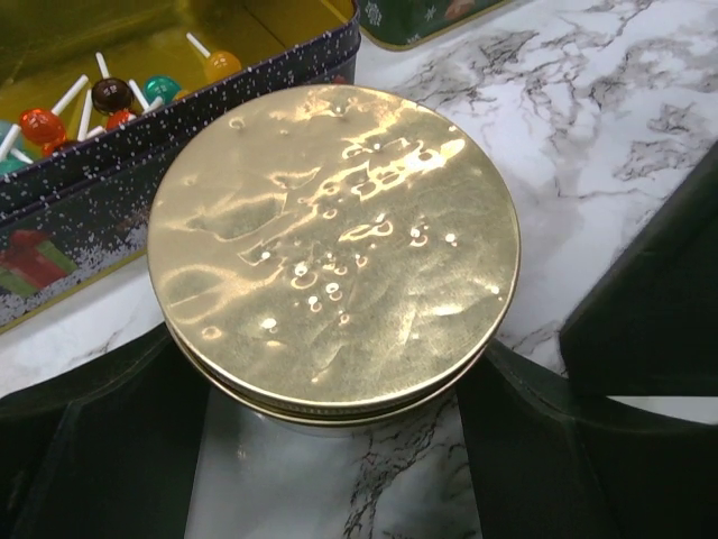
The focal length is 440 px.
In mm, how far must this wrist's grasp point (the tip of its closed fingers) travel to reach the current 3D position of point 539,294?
77

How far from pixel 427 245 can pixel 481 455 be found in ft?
0.19

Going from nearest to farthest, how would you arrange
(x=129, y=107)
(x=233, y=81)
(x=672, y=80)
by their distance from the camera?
1. (x=233, y=81)
2. (x=129, y=107)
3. (x=672, y=80)

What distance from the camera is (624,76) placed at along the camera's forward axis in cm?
22.9

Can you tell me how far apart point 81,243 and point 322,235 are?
3.54 inches

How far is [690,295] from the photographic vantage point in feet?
0.22

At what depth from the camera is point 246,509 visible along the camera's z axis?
0.13 metres

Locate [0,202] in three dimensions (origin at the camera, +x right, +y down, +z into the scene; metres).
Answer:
(-0.091, -0.018, 0.109)

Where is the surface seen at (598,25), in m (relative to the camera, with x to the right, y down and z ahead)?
(0.135, -0.142, 0.247)

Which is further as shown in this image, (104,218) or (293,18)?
(293,18)

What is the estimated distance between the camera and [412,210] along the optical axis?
3.91 inches

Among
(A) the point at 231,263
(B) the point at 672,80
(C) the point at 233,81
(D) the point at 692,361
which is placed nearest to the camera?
(D) the point at 692,361

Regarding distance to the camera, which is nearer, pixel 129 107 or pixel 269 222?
pixel 269 222

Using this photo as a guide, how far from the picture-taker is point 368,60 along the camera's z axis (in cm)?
21.7

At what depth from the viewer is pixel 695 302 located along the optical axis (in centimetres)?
6.7

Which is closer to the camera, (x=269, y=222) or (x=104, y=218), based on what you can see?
(x=269, y=222)

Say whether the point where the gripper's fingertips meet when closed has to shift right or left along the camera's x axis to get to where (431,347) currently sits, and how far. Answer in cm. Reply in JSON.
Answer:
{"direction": "right", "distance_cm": 2.0}

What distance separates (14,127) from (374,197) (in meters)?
0.14

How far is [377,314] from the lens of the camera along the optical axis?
0.09m

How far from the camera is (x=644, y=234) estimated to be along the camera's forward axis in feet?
0.24

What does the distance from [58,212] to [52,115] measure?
0.07 meters

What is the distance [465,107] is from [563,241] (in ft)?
0.26

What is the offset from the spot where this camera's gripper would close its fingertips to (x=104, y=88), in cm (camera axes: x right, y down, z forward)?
(-9.4, -9.2, 2.1)

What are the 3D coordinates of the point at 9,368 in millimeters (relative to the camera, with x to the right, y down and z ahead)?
(-113, 30, 139)

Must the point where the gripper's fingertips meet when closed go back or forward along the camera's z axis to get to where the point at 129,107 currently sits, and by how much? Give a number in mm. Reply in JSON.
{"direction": "forward", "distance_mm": 27}

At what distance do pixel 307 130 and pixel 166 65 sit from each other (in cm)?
13.1

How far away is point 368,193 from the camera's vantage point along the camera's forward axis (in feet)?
0.33
